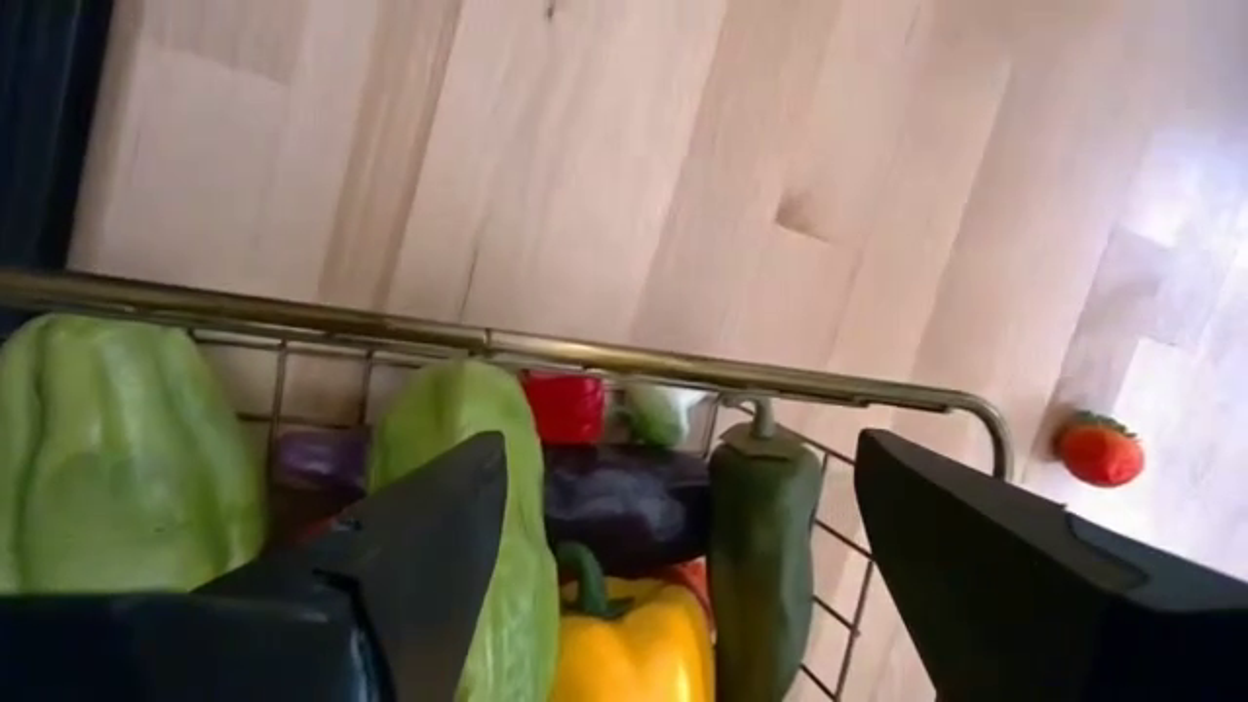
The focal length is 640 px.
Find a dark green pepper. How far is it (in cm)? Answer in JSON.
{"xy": [759, 556], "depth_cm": 20.0}
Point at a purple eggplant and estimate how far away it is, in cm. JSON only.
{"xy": [624, 496], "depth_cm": 22.9}
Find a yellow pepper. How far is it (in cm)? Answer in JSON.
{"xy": [624, 644], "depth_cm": 18.9}
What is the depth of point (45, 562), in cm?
16.0
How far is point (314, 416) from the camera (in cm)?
23.4
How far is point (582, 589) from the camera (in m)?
0.215
